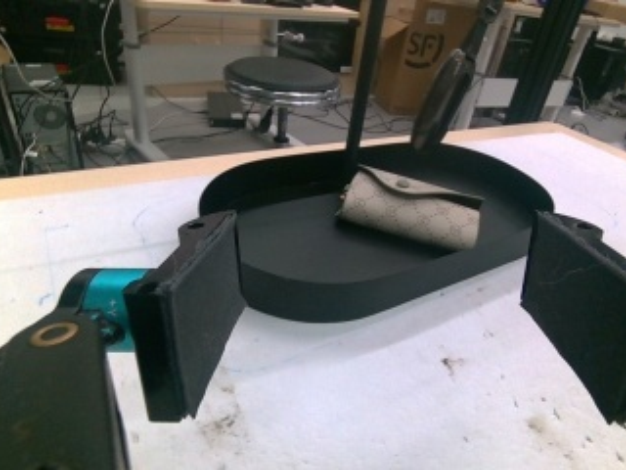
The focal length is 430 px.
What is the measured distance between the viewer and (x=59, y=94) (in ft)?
4.676

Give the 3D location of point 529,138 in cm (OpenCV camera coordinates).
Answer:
(31.2, -14.0, 58.8)

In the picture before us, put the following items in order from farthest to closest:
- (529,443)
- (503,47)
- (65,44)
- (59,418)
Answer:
(65,44), (503,47), (529,443), (59,418)

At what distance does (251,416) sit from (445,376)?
0.101 meters

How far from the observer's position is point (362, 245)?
1.018 feet

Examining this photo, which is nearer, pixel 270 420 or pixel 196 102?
pixel 270 420

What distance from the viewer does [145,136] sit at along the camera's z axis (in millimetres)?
1781

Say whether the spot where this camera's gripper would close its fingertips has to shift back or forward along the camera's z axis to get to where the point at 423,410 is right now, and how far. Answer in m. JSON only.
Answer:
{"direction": "forward", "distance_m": 0.090}

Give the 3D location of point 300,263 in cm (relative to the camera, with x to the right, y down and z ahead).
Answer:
(-0.8, 1.9, 28.6)

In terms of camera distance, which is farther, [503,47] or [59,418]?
[503,47]

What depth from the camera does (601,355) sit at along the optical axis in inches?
3.01

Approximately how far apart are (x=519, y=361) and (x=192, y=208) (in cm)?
24.8

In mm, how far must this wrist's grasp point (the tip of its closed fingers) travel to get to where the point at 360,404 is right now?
117

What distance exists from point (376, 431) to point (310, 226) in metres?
0.167

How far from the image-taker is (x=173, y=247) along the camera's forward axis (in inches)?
11.36

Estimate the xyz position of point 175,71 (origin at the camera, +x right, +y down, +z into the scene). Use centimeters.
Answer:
(-58.9, -70.5, 187.7)

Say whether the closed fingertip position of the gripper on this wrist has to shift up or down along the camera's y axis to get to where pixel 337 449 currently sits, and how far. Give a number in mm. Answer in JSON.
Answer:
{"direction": "down", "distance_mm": 85}

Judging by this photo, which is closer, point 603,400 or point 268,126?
point 603,400

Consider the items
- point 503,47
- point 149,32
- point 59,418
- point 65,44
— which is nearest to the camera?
point 59,418

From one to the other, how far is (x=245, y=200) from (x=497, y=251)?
0.629 feet

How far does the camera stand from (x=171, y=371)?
76 millimetres

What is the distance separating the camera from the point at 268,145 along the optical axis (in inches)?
80.56

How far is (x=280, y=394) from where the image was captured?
20.3cm

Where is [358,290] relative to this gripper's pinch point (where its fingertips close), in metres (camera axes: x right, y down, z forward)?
(0.007, 0.024, 0.124)

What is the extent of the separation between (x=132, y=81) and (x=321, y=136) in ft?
2.952

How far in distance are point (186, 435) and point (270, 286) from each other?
0.082 meters

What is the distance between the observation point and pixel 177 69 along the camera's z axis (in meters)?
1.877
